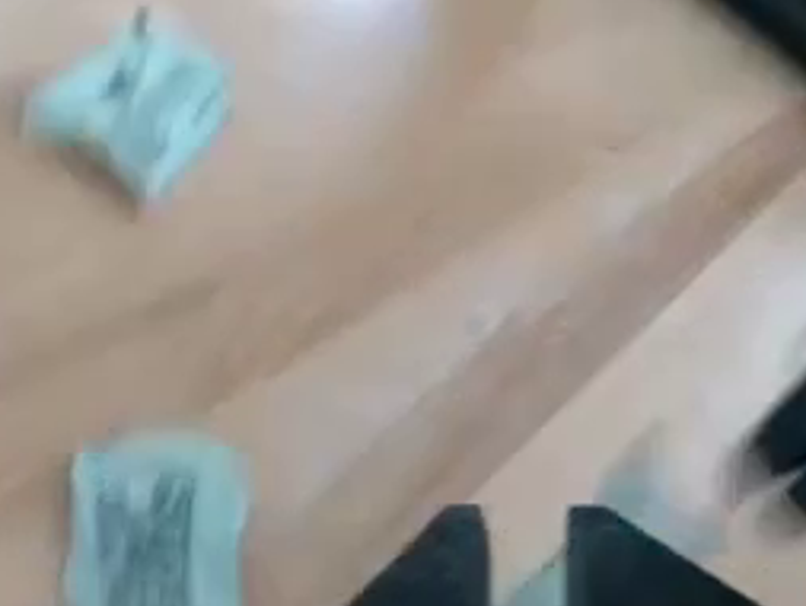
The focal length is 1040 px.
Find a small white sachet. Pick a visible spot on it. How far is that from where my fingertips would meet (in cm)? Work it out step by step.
Where the fingertips would meet: at (523, 551), depth ≈ 10.9 cm
Small white sachet: at (154, 489), depth ≈ 17.4 cm
Forward = object depth − fingertip depth = 17.4 − 10.9 = 6.5 cm
Right of the fingertips ≈ -5.6 cm
Down from the fingertips ≈ 0.1 cm
Distance = √(forward² + right² + down²) = √(6.5² + (-5.6)² + 0.1²) = 8.6 cm
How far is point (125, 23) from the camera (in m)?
0.261
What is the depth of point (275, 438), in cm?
19.8
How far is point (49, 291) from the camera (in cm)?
19.7
